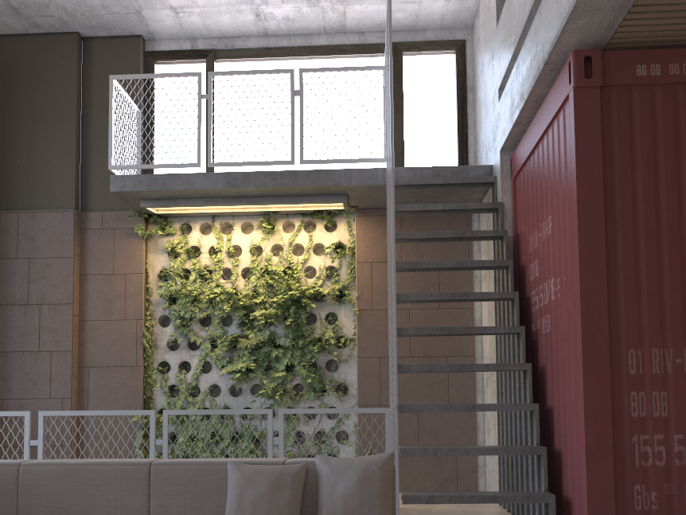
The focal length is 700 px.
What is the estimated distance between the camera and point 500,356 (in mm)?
6176

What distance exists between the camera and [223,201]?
23.1ft

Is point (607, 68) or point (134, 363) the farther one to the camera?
point (134, 363)

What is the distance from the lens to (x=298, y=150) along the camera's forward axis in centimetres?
792

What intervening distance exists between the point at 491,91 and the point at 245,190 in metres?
2.50

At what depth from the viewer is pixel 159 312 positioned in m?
7.60

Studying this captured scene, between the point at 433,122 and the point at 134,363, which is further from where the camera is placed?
the point at 433,122

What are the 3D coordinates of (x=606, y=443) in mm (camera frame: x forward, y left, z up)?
(4032, -1554, -1094)

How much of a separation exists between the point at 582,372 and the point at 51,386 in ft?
18.1

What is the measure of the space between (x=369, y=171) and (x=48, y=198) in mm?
3553

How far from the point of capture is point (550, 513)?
4.44 m

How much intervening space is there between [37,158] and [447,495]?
5841mm

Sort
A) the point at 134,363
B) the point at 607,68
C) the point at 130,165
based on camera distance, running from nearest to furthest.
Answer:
1. the point at 607,68
2. the point at 130,165
3. the point at 134,363

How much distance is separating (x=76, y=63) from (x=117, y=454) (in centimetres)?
427

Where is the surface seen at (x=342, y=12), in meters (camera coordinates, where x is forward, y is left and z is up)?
(7.73, 0.01, 2.54)

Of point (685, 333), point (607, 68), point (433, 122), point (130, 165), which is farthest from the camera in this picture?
point (433, 122)

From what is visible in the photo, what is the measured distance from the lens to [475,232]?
604 cm

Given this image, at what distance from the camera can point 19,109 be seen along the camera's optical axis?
7861 millimetres

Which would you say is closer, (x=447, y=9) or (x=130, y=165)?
(x=130, y=165)

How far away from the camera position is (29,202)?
301 inches

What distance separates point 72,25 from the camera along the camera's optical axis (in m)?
7.90

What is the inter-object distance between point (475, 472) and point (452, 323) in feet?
5.08

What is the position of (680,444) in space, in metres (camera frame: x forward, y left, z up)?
(4.04, -1.99, -1.10)
